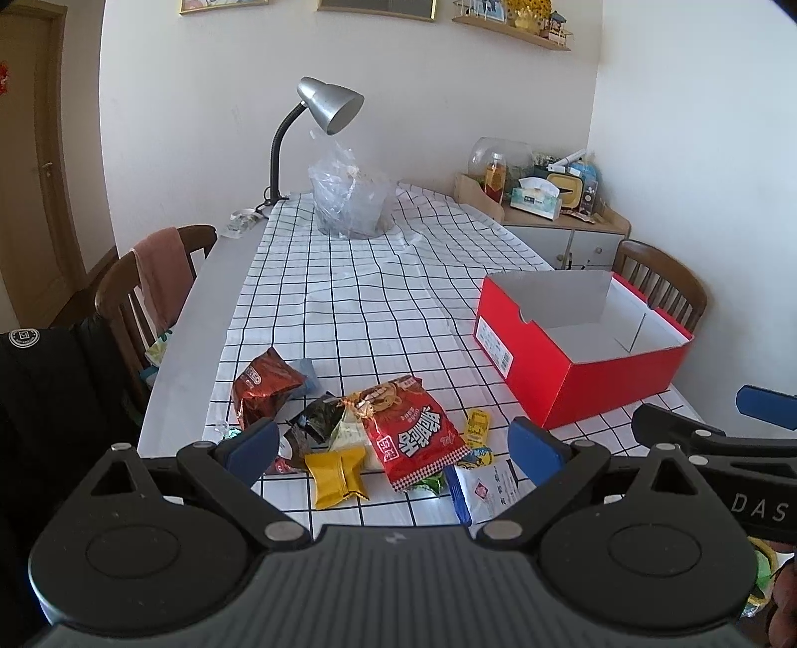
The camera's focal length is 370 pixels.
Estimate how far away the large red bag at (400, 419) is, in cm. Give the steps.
Real span ~ 10.7 cm
Opposite edges: (378, 384), (435, 475)
Span in the image = sqrt((435 - 378)**2 + (475 - 384)**2) = 107 px
Distance from the camera = focal length * real span / span in the image = 370 * 10.7 / 107 = 37.0 cm
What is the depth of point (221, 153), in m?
1.025
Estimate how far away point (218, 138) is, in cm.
99.5
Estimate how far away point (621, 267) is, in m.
1.206
